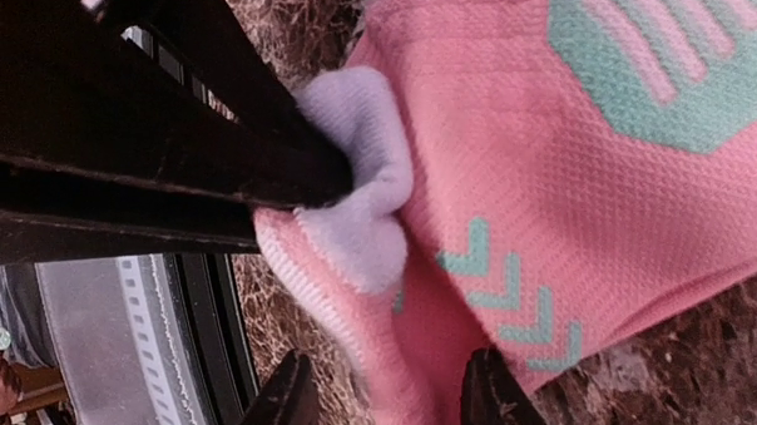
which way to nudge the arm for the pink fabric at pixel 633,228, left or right right
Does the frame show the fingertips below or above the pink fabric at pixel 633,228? below
